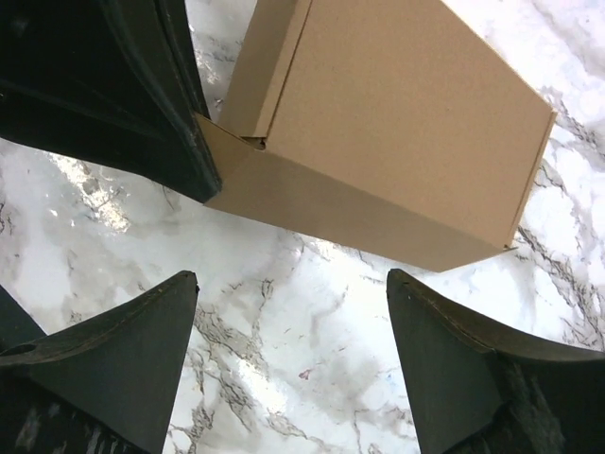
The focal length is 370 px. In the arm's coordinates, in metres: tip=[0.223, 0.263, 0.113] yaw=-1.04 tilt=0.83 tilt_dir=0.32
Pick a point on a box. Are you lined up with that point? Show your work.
Box: pixel (376, 131)
Spot straight below the gripper: (262, 249)
Error right in the image ≈ 0.039 m
Error up in the image ≈ 0.059 m
Image right, in the arm's axes = (cos(yaw), sin(yaw)) = (cos(-1.04), sin(-1.04)) = (0.506, -0.862)
Image up, in the arm's axes = (-sin(yaw), cos(yaw)) = (0.862, 0.506)
Move = error right · image right + error up · image up = 0.039 · (0.506, -0.862) + 0.059 · (0.862, 0.506) = (0.071, -0.004) m
Goal = tip + move = (0.223, 0.263) + (0.071, -0.004) = (0.294, 0.259) m
Length of the move = √(0.071² + (-0.004)²) = 0.071 m
Lined up (within 0.02 m)? 0.071 ≥ 0.02, so no
